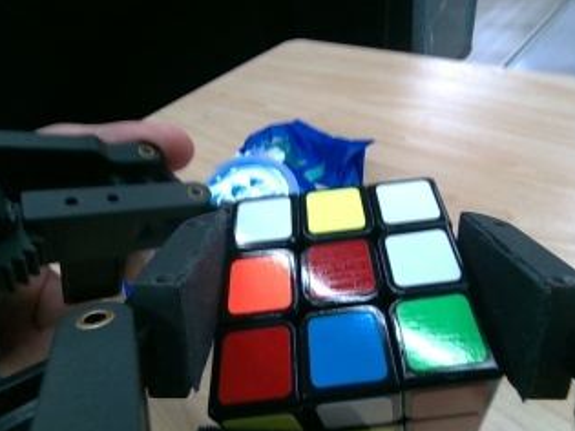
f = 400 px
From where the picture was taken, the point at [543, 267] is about 6 cm away.
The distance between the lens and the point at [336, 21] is 138 cm.
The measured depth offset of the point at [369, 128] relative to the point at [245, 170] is 9 cm.
